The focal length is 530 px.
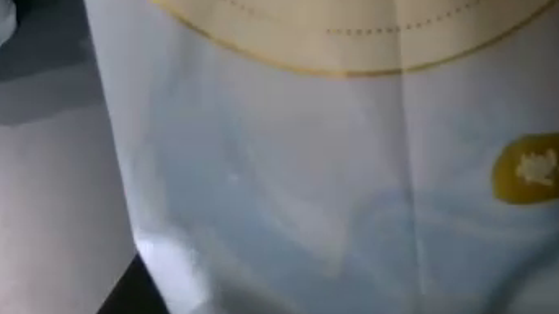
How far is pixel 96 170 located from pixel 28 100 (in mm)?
35

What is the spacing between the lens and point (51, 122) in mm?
209

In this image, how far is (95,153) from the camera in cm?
21.2

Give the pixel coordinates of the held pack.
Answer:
[382,106]

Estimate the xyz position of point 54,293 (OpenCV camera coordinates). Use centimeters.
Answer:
(-7.9, 4.9, 20.4)

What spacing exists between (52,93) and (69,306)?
0.078m

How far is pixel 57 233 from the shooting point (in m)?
0.206

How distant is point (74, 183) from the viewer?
20.9cm

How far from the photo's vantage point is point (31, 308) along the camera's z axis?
0.663 ft

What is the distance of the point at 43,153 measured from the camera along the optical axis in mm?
207

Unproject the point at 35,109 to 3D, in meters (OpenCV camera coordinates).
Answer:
(-0.088, -0.018, 0.208)

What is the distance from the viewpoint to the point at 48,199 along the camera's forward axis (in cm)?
20.6

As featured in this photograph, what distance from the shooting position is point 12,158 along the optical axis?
0.672ft
